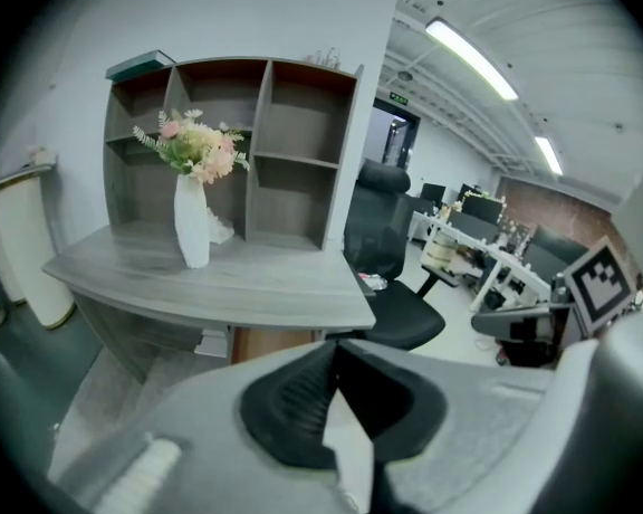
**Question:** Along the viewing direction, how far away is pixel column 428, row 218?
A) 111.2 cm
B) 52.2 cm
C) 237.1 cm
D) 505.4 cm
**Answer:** C

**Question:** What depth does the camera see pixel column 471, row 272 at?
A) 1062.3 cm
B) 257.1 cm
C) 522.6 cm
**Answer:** B

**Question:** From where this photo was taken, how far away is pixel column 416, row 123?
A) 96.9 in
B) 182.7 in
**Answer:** A

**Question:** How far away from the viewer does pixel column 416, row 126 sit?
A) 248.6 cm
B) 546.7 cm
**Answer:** A

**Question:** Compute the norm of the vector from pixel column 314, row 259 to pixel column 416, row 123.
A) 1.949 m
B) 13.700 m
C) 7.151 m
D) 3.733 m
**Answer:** D

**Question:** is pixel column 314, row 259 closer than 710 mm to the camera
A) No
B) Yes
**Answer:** B

